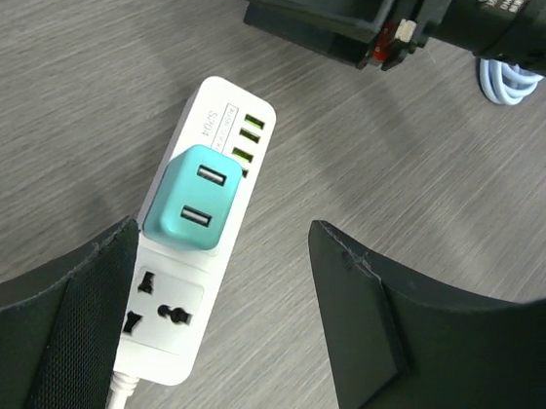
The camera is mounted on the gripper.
* **end effector lateral offset to the light blue plug (cm):** left 1.4
* **viewer distance to the light blue plug (cm):** 15.0
